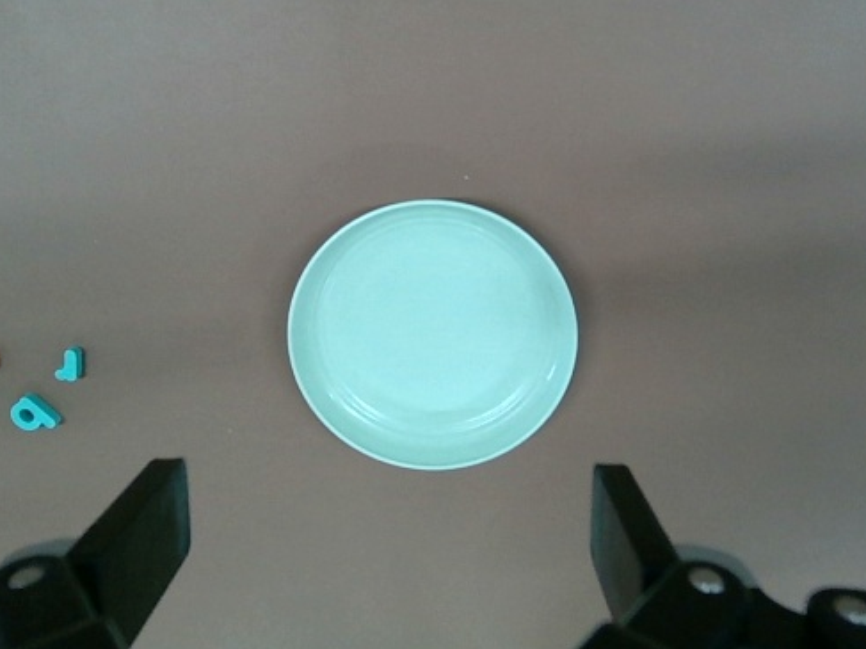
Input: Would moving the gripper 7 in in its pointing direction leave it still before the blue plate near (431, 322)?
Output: Yes
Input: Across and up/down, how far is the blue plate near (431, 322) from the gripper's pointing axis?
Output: Right 0.2 in; down 1.8 in
